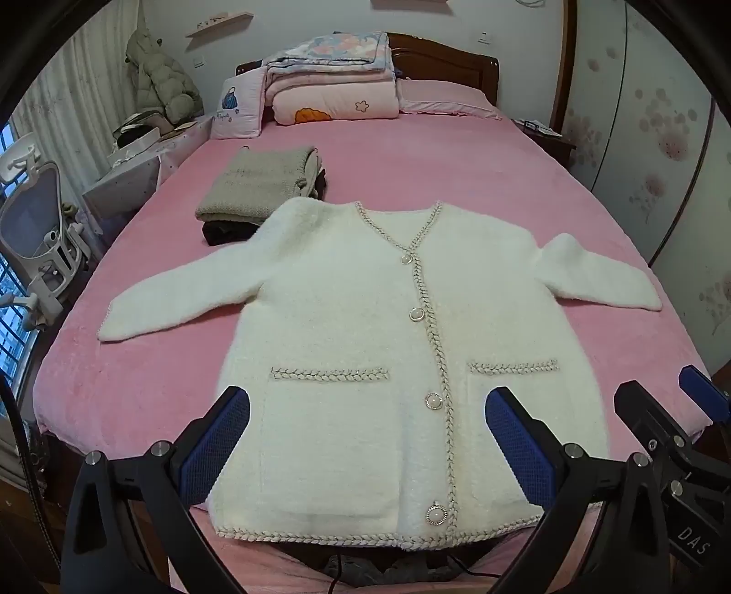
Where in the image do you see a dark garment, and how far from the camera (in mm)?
(228, 231), 550 mm

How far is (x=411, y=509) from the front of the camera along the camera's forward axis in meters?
0.228

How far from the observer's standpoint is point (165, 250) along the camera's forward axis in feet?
1.901

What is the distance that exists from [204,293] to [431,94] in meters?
1.606

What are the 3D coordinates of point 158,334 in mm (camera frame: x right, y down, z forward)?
(-367, 48, 405)

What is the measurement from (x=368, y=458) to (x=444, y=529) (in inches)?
4.53

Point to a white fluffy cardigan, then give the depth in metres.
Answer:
[347, 320], 0.393 metres

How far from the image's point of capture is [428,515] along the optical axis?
0.221 meters

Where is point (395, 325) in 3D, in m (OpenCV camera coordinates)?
(0.042, 0.024, 0.384)

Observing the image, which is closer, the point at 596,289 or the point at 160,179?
the point at 596,289

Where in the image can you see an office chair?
[37, 238]

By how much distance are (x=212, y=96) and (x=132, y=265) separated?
173.8 centimetres

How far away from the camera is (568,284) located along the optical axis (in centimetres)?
41.7

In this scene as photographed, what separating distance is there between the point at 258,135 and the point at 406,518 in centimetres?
148.4

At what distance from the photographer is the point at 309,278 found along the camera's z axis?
0.447 metres

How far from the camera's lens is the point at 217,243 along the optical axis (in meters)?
0.564

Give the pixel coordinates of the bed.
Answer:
(480, 174)

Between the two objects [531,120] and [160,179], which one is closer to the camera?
[160,179]

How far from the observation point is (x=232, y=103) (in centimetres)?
100.7

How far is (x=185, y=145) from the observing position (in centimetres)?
101.1
